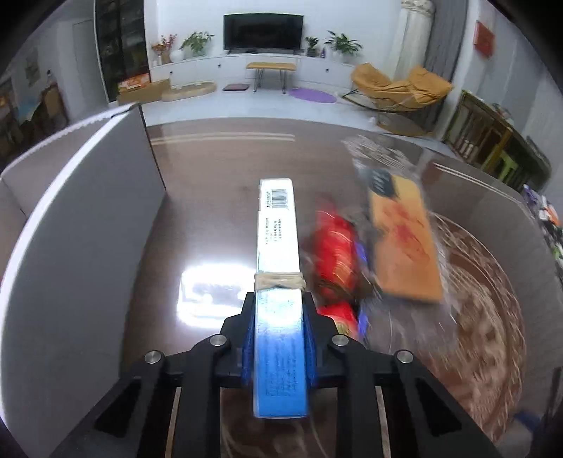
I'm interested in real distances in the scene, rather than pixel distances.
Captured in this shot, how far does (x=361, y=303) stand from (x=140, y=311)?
0.158 m

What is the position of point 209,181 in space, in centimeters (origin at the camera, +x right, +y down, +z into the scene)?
(-6.9, -6.3, 20.9)

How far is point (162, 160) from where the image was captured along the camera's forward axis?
23.3cm

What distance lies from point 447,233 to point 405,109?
1766 millimetres

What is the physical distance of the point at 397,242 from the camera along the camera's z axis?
16.5 cm

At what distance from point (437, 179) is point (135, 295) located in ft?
1.340

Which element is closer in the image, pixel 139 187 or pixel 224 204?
pixel 139 187

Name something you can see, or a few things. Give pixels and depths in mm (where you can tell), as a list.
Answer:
- tall grey bin wall (70, 229)
- long blue-and-white box (278, 229): 122 mm

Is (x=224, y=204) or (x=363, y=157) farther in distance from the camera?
(x=363, y=157)

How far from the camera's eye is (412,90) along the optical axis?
121.3 cm

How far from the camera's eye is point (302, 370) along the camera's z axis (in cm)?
7.7

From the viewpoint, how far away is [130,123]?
4.33 inches

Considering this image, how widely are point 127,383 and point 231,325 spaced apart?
50 millimetres

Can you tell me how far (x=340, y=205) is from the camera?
0.202 meters

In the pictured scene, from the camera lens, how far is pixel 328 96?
181.0 centimetres

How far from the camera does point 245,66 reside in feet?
5.766

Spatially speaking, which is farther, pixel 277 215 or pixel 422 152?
pixel 422 152

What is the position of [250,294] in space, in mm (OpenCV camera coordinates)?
(-13, 26, 105)
